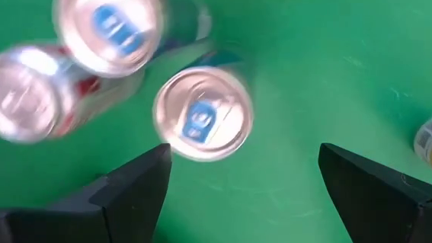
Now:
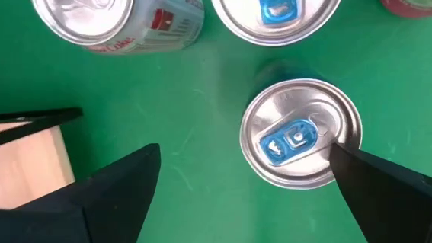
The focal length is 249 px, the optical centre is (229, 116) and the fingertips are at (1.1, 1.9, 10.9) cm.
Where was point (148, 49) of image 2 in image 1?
[97, 109]
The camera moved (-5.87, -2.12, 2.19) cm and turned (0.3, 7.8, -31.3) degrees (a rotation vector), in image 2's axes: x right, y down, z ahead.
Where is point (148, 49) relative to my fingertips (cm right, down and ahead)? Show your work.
Same point in image 1: (97, 109)
Lens distortion: small
Corrected for the turn = (97, 109) rotated by (-0.3, -7.8, 31.3) degrees = (77, 27)
Parallax in x = 77 − 148 = -71 px
Pixels from centre = 77 − 229 = -152 px
Depth = (focal length × move right − pixels from centre × move ahead) / parallax = (249 × (-5.87) − (-152) × 2.19) / (-71) = (-1461.63 − (-332.88)) / (-71) = -1128.75 / (-71) = 15.9 cm
Right of the camera = (x − centre x) × depth / focal length = (148 − 229) × 15.9 / 249 = -5.2 cm
Down from the camera = (y − centre y) × depth / focal length = (49 − 116) × 15.9 / 249 = -4.3 cm
Offset = (right, down, depth) − fingertips = (-5.2, -4.3, 15.9) − (1.1, 1.9, 10.9) = (-6.3, -6.2, 5.0) cm
Would closing now pinch that exact spot? no
